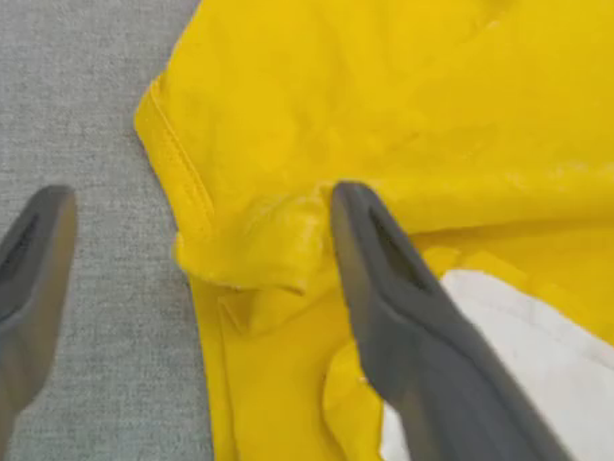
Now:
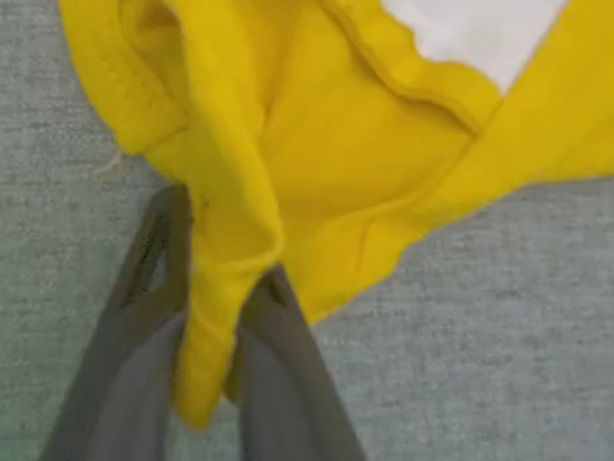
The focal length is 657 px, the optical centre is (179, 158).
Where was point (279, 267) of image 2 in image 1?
out of view
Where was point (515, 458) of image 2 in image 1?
out of view
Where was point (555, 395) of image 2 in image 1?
out of view
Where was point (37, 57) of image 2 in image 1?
out of view
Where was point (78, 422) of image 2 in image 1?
on the gripper
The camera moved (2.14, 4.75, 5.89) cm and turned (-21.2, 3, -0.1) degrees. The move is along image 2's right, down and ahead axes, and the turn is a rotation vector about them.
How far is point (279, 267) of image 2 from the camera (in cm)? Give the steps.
Same point in image 1: out of view, so can't triangulate
Estimated depth ≈ 8.4 cm
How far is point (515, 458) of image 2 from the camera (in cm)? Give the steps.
Same point in image 1: out of view, so can't triangulate
Estimated depth ≈ 10.0 cm
